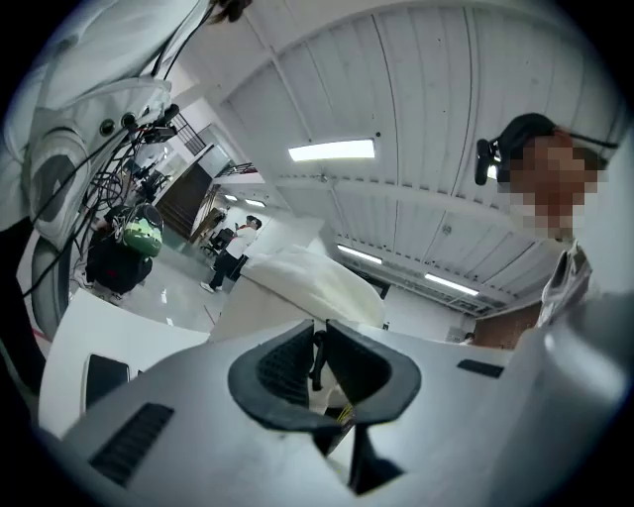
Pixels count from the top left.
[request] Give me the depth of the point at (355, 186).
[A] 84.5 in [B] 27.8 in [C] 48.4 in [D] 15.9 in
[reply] [A] 84.5 in
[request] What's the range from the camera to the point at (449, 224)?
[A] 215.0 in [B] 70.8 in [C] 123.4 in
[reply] [B] 70.8 in
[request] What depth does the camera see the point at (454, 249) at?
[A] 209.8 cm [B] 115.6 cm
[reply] [A] 209.8 cm
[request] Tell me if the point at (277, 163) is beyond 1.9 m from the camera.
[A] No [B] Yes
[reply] [B] Yes
